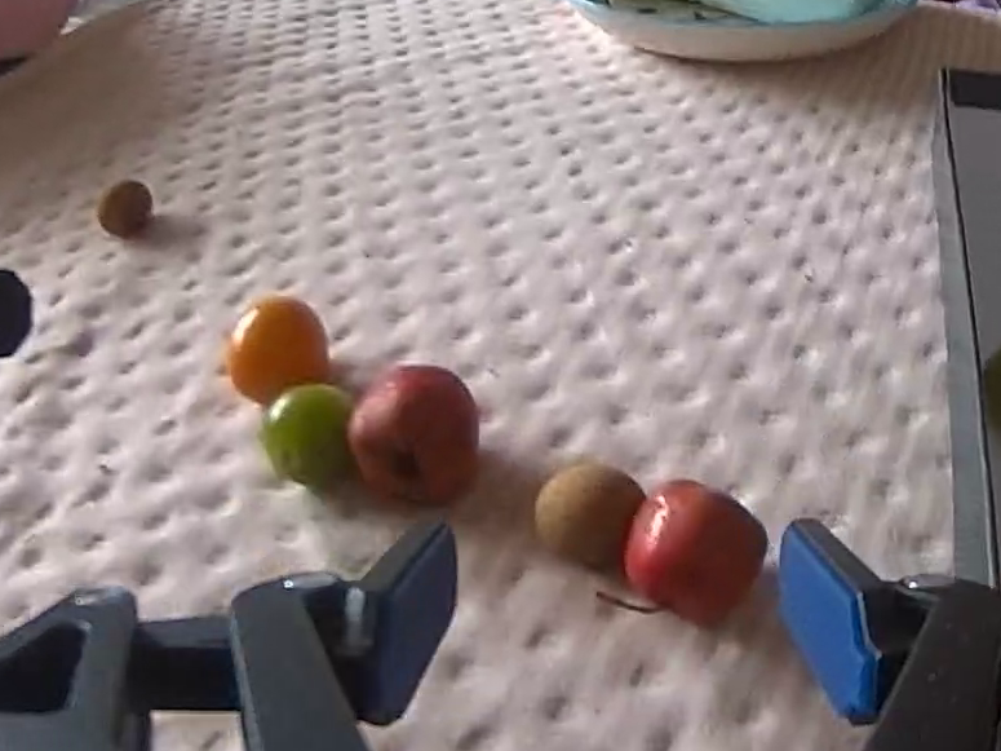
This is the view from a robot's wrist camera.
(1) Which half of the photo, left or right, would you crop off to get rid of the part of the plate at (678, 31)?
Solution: Right.
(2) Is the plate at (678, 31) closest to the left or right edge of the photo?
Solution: Right.
